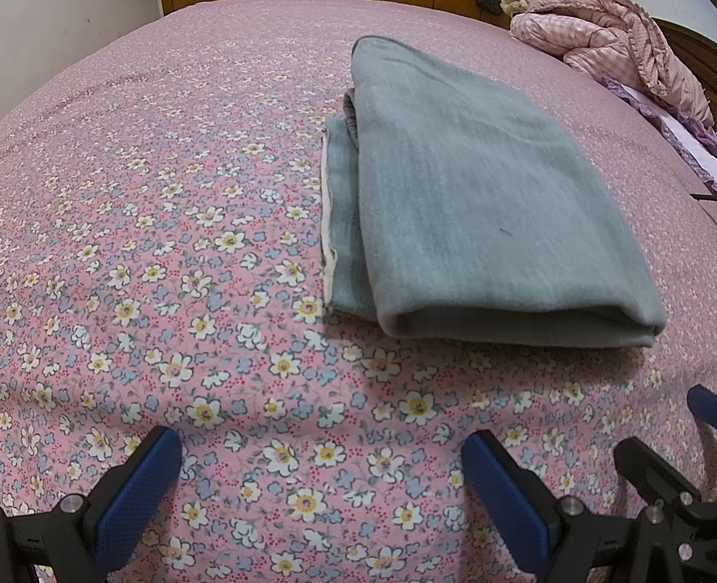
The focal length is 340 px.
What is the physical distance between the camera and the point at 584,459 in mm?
122

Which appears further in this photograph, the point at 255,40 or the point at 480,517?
the point at 255,40

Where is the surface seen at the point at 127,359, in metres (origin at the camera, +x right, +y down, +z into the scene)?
(-0.093, 0.025, 0.114)

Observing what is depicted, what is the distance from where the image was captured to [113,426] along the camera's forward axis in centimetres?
10.0

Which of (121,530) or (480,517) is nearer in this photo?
(121,530)

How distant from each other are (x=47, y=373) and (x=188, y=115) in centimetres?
21.0

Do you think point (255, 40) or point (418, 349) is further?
point (255, 40)

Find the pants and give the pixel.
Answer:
(492, 203)

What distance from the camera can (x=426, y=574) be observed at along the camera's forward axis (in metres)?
0.092

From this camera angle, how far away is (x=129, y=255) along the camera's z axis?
141mm

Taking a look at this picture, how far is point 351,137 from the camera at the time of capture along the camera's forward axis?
8.05 inches

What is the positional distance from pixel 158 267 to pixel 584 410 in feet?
0.703

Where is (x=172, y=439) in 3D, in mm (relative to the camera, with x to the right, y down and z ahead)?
(-62, 49, 97)

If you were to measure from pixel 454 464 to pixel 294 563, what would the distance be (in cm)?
6.9

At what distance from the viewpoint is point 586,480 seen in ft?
0.382

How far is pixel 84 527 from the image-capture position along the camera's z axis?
43mm

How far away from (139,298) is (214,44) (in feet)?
1.427

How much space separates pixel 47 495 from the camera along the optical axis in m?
0.076
